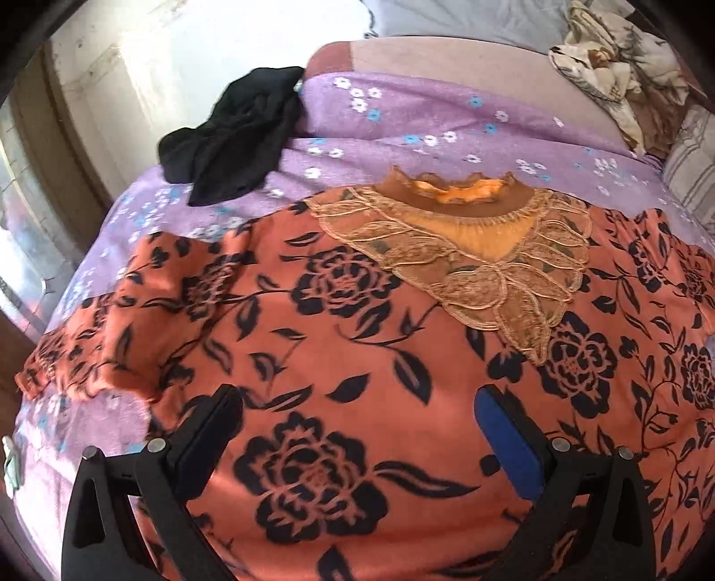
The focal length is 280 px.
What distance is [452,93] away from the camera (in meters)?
0.34

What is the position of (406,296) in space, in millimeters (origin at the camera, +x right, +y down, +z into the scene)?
(31, -6, 172)

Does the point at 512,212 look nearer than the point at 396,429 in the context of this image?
No

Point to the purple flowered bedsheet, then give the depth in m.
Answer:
[415,120], 0.380 m

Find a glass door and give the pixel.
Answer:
(17, 233)

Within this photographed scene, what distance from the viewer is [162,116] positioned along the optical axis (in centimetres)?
58.0

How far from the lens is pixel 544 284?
0.550 feet

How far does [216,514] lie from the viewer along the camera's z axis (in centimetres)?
9.7

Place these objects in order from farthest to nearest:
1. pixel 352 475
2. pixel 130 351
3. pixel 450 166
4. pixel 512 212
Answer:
pixel 450 166 → pixel 512 212 → pixel 130 351 → pixel 352 475

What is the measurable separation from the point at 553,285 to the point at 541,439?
14.8 cm

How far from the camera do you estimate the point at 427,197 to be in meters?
0.25

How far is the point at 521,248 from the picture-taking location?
19.1 centimetres

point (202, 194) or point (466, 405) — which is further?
point (202, 194)

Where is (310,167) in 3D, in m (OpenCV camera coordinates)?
(-0.064, -0.190, 0.339)

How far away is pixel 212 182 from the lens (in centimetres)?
34.1

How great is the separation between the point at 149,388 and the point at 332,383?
12.2 cm

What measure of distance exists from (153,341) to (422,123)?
477mm

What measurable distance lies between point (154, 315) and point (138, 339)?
0.02m

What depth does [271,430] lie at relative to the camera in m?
0.13

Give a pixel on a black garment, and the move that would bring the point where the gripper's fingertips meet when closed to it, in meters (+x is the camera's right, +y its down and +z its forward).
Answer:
[233,130], offset (-0.202, -0.321, 0.216)
